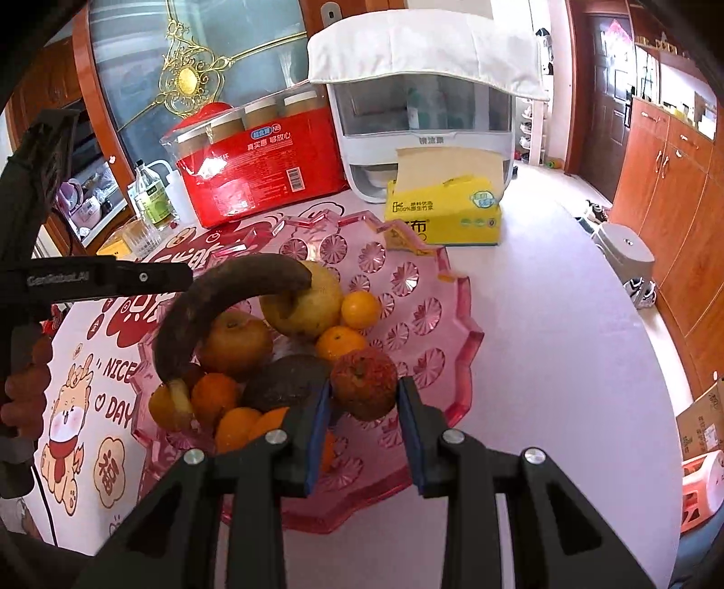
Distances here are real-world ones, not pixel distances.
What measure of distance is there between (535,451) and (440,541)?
0.126m

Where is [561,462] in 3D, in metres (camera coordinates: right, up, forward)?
(0.147, -0.112, 0.143)

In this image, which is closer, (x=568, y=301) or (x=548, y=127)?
(x=568, y=301)

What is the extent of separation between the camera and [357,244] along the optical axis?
25.7cm

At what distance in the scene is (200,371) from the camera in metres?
0.185

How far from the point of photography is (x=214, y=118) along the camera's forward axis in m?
0.334

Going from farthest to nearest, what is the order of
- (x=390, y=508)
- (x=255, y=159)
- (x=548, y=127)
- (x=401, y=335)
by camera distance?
(x=548, y=127), (x=255, y=159), (x=401, y=335), (x=390, y=508)

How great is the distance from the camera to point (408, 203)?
0.943ft

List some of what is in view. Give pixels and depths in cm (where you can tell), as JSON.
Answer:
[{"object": "small rough red fruit", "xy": [362, 376], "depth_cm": 10.8}, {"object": "pink glass bowl", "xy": [466, 326]}, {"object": "dark fruit", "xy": [290, 381], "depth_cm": 16.2}]

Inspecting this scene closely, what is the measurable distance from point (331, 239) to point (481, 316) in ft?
0.535

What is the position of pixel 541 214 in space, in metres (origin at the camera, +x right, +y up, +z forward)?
(0.267, 0.146, 0.333)

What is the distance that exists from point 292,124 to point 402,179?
0.207m

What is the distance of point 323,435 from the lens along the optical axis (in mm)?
89

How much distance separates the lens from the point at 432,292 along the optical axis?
0.651ft

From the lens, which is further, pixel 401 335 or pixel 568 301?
pixel 568 301

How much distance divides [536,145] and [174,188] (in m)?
3.050

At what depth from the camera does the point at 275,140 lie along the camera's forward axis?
0.361 metres

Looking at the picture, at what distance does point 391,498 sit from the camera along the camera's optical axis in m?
0.157
